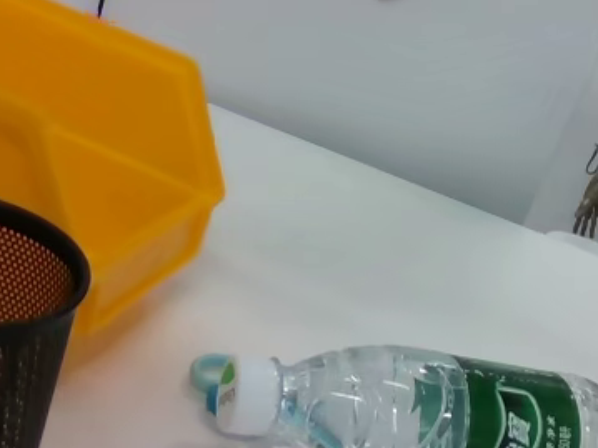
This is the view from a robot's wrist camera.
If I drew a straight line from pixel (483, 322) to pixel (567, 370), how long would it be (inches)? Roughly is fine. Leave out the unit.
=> 2
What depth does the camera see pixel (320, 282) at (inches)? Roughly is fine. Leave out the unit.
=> 24
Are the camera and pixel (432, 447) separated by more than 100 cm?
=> No
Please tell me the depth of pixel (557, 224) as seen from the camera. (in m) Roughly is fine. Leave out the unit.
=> 2.56
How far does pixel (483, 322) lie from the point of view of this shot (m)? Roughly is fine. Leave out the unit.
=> 0.62
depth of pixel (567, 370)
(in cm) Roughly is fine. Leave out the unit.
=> 60
